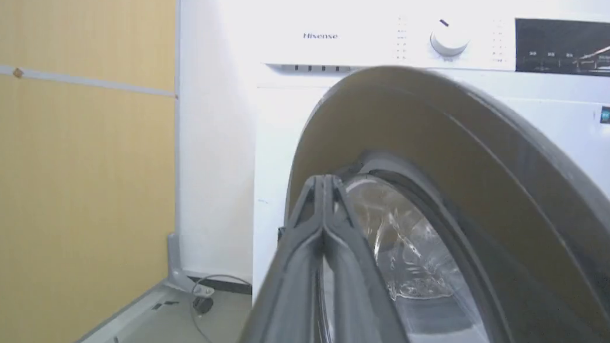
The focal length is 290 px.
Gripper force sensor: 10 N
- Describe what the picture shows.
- A gripper points at a white Hisense front-loading machine with its round door open, beside a tan panel on the left.
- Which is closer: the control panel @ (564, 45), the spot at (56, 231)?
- The control panel @ (564, 45).
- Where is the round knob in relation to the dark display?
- The round knob is to the left of the dark display.
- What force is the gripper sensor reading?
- 10 N
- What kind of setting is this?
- Indoors, in front of a white appliance
